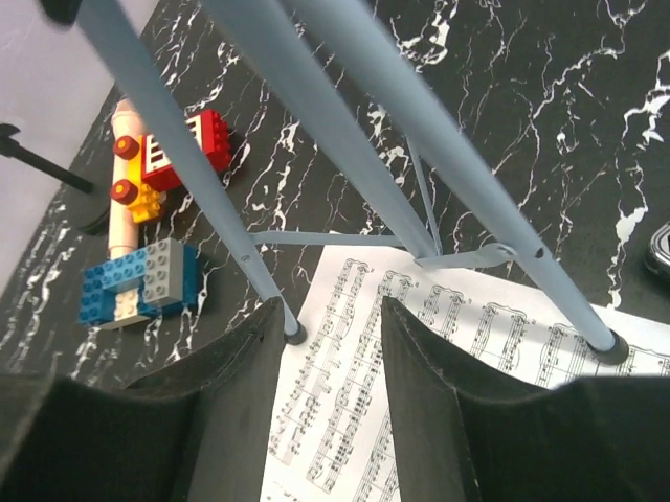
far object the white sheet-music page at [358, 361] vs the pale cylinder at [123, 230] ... The pale cylinder
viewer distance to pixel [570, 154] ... 310 millimetres
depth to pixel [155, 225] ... 496 millimetres
